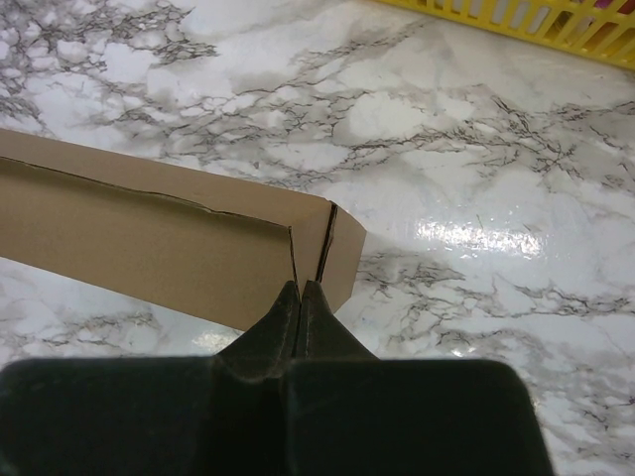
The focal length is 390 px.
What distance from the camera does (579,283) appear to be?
1.008 feet

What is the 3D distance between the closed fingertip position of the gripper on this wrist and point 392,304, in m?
0.20

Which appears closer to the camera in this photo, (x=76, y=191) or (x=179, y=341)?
(x=76, y=191)

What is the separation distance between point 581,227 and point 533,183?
2.00 inches

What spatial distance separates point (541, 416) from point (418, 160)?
0.23 metres

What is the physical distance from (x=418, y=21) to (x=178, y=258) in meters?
0.30

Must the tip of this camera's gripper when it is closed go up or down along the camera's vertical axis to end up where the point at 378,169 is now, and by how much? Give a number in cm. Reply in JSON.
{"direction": "up", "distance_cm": 8.2}

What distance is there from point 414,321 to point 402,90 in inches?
7.91

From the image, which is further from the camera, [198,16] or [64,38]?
[64,38]

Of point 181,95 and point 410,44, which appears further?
point 181,95

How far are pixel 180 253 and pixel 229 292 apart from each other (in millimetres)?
28

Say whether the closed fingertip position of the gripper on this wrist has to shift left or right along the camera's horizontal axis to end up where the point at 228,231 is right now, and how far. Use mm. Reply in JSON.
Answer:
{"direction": "left", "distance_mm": 32}

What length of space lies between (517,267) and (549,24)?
184 millimetres

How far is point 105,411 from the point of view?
1.24 inches

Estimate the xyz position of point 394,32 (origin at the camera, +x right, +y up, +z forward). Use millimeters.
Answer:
(66, 186, 346)

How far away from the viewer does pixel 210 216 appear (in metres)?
0.16

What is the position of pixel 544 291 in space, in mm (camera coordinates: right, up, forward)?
(181, -41, 311)

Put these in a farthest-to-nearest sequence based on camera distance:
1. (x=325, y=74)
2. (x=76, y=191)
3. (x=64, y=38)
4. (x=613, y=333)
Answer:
(x=64, y=38)
(x=325, y=74)
(x=613, y=333)
(x=76, y=191)

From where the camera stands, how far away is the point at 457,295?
323mm

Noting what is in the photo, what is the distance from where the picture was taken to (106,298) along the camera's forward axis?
381 mm

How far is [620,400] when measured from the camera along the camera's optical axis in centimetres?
29.7

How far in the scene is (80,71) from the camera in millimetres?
403

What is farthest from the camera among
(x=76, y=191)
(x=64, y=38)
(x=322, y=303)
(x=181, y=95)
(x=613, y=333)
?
(x=64, y=38)

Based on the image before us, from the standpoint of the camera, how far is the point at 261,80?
1.200ft

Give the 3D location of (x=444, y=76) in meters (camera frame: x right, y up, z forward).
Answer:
(0.108, 0.142, 0.336)

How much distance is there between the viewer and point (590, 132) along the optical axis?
0.31m

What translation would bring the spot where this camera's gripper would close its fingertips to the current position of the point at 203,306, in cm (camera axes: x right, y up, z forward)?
(-4.7, -1.1, 2.8)
